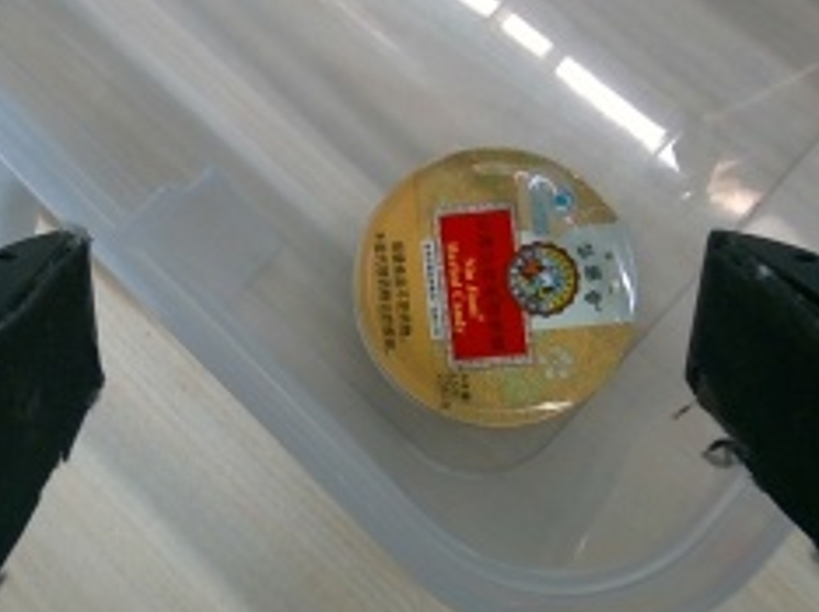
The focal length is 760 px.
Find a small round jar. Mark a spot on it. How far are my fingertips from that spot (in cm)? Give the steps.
Where the fingertips would meet: pixel (387, 281), depth ~ 11.2 cm
Small round jar: pixel (502, 285), depth ~ 18.3 cm
Forward = object depth - fingertip depth = 18.3 - 11.2 = 7.1 cm
Right of the fingertips ~ 3.3 cm
Down from the fingertips ~ 0.6 cm
Straight-line distance = sqrt(forward**2 + right**2 + down**2) = sqrt(7.1**2 + 3.3**2 + 0.6**2) = 7.9 cm
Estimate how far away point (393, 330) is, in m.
0.18
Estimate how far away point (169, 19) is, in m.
0.23
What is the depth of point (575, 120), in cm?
22.1
